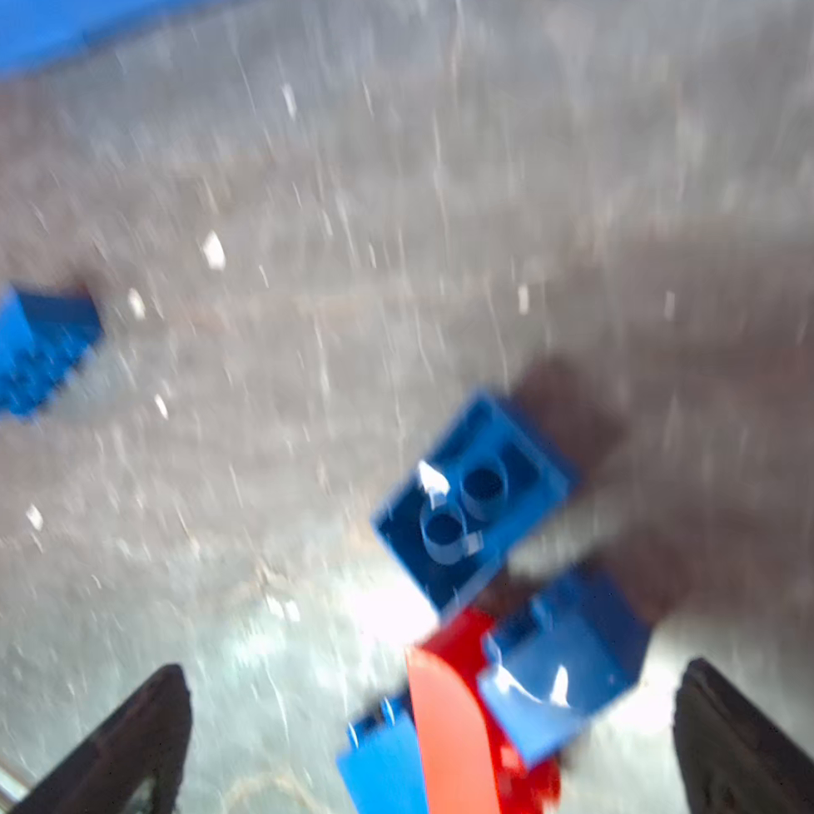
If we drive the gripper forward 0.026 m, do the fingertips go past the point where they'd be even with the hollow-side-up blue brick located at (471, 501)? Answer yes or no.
No.
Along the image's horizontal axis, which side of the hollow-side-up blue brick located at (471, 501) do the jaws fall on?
Left.
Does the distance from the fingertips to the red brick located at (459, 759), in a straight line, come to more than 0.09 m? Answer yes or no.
No.
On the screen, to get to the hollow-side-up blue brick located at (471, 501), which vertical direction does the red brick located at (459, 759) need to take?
Up.
